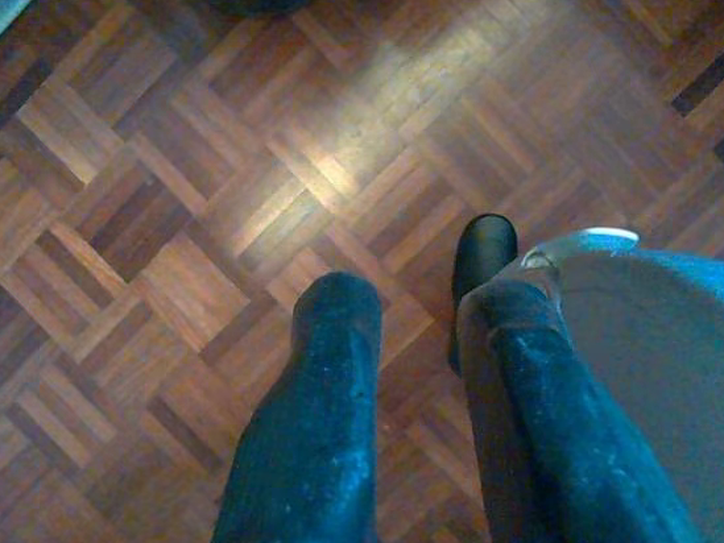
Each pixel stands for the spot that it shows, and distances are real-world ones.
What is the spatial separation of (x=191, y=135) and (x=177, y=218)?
103 millimetres

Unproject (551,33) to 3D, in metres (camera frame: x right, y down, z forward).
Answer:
(0.217, -0.273, 0.601)

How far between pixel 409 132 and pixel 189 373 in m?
0.41

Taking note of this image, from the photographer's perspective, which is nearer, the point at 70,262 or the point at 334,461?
the point at 334,461

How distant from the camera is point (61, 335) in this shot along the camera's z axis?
0.69 meters

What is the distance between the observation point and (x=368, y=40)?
0.62 meters

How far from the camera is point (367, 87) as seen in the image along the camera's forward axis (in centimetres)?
62.6

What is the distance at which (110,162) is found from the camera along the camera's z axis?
26.18 inches

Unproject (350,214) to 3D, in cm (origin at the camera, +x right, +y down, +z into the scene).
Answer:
(-1.5, -6.8, 64.0)

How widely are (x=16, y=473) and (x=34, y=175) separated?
0.39 metres

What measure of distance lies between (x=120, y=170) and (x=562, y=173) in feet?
1.76

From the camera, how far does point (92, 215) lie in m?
0.67

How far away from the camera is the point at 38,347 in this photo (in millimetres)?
693

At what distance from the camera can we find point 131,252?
0.67 metres

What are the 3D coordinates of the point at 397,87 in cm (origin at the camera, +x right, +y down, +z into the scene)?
(4.1, -21.5, 62.3)

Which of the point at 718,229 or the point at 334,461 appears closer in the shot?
the point at 334,461

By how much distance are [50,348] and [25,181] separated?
0.707 ft

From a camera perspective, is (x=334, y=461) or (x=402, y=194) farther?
(x=402, y=194)

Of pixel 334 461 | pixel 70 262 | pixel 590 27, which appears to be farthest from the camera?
pixel 70 262

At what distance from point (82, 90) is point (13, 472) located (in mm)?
507

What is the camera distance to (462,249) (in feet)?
2.02

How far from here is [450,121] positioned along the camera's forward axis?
2.032 ft

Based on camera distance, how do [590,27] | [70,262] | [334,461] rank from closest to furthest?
1. [334,461]
2. [590,27]
3. [70,262]
